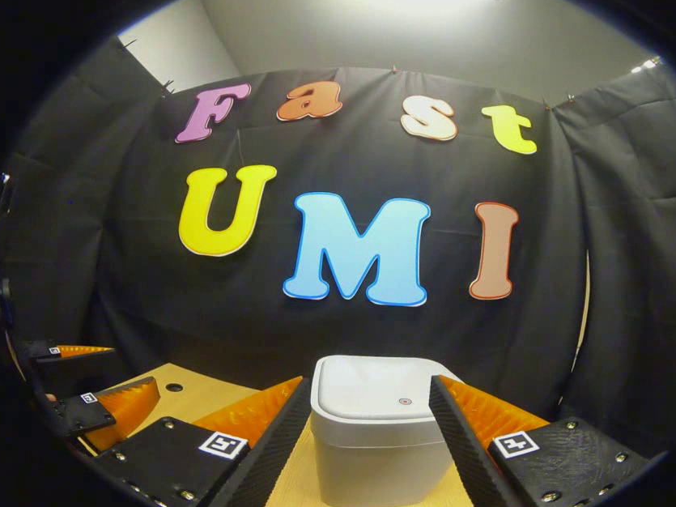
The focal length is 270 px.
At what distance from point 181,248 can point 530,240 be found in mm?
1015

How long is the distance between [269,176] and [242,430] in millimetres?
682

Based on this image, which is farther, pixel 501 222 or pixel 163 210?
pixel 163 210

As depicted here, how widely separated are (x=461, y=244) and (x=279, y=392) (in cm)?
60.2

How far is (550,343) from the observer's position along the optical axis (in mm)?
538

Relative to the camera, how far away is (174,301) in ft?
2.11

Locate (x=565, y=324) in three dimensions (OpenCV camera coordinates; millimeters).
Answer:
(691, 237, 529)

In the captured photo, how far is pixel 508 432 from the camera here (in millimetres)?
59

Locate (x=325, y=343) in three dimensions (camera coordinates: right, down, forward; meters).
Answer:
(-0.037, 0.251, 0.599)

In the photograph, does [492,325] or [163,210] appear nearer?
[492,325]

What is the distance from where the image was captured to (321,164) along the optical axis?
0.66 m

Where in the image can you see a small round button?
(405,402)

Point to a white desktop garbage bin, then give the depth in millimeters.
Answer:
[372, 436], 202 millimeters

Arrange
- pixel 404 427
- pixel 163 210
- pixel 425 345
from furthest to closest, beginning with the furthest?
1. pixel 163 210
2. pixel 425 345
3. pixel 404 427

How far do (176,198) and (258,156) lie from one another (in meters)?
0.30

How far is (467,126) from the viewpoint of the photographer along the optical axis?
25.85 inches

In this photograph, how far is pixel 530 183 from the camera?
607 mm

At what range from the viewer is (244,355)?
629mm

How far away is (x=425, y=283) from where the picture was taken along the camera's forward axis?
1.928ft
